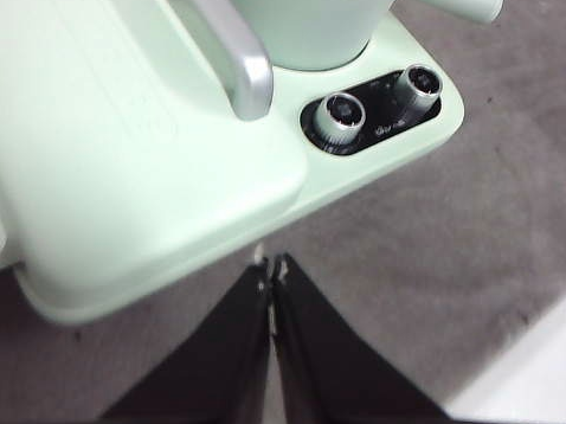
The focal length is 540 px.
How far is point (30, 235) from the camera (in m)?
0.258
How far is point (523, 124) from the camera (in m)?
0.535
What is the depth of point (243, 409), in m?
0.085
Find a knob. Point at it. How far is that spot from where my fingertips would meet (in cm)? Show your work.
Where the fingertips would meet: pixel (277, 273), depth ≈ 12.3 cm
Knob: pixel (339, 116), depth ≈ 36.6 cm
Ahead = object depth - fingertip depth = 36.6 - 12.3 = 24.3 cm
Right of the fingertips ≈ 4.4 cm
Down from the fingertips ≈ -4.8 cm
Straight-line distance = √(ahead² + right² + down²) = √(24.3² + 4.4² + (-4.8)²) = 25.2 cm
